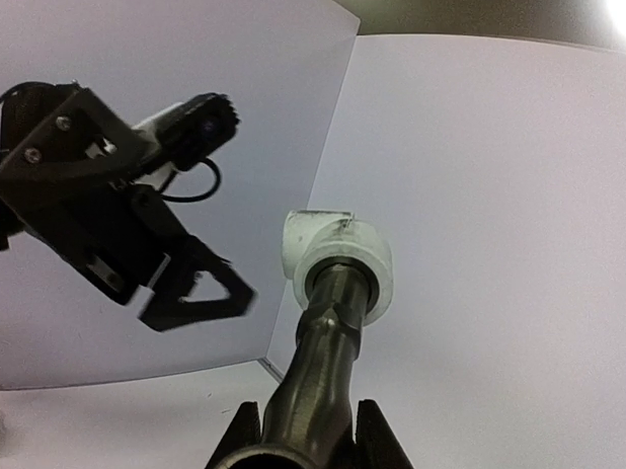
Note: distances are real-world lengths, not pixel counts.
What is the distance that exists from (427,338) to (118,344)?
653mm

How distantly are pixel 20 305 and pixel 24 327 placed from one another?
5.0 cm

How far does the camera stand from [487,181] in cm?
56.4

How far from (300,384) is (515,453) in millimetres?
642

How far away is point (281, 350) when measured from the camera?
0.927m

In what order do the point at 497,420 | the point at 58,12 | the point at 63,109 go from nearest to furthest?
the point at 63,109 → the point at 58,12 → the point at 497,420

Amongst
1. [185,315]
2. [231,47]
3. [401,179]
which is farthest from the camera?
[401,179]

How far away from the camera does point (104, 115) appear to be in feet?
0.416

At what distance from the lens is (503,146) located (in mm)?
540

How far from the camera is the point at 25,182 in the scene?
10.5 cm

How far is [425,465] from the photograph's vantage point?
590 mm

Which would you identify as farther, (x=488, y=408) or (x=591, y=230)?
(x=488, y=408)

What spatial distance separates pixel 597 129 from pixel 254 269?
78.4cm

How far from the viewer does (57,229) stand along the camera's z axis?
142 mm

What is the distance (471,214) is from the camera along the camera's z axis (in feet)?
1.920

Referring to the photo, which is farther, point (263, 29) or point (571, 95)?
point (263, 29)

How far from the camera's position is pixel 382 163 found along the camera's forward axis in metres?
0.734

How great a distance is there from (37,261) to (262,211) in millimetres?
504

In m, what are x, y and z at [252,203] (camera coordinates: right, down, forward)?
(-0.136, -0.071, 0.782)

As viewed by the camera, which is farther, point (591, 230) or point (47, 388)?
point (47, 388)

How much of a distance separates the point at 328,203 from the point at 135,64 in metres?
0.534

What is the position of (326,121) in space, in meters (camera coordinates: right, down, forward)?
(0.034, -0.281, 0.834)

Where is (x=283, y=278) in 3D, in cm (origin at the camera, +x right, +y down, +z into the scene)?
(-7.9, 11.6, 92.2)
